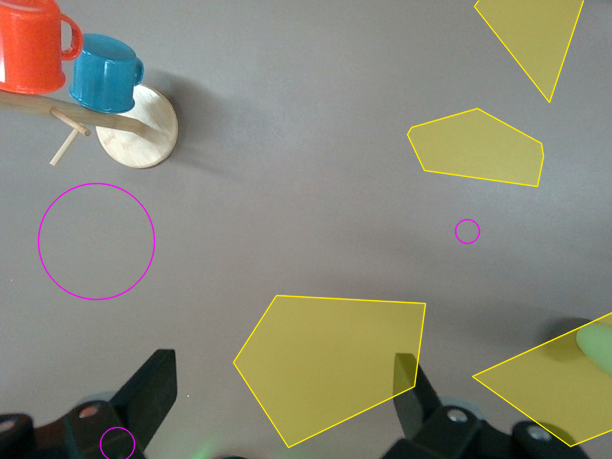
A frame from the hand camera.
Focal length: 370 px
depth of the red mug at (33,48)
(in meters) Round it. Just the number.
0.32

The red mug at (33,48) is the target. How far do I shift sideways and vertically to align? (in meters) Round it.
0.23 left / 0.21 up

